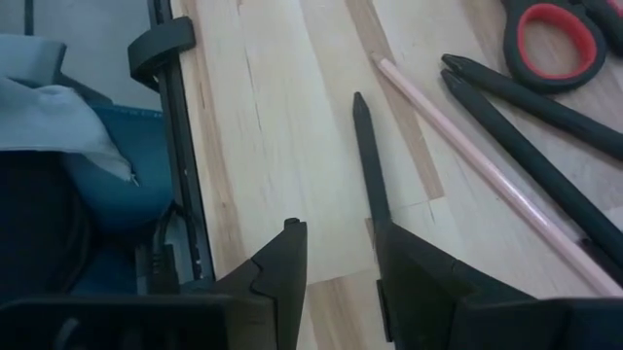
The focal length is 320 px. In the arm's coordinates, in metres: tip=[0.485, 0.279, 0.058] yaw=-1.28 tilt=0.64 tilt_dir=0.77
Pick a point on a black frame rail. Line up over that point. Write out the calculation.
Black frame rail: pixel (180, 146)
Going straight down, the gripper lands at: (371, 234)
Error right in the image ~ -0.130 m
Error up in the image ~ 0.061 m
Image right, in the arm's axes = (cos(yaw), sin(yaw)) = (cos(-1.28), sin(-1.28)) = (0.287, -0.958)
Image up, in the arm's axes = (-sin(yaw), cos(yaw)) = (0.958, 0.287)
Move = error right * image right + error up * image up = -0.130 * (0.287, -0.958) + 0.061 * (0.958, 0.287) = (0.021, 0.142) m
Target = tip + move = (0.485, 0.279) + (0.021, 0.142) = (0.506, 0.421) m
Length of the move = sqrt(0.021**2 + 0.142**2) = 0.144 m
Already lined up (within 0.02 m)? 0.144 >= 0.02, so no
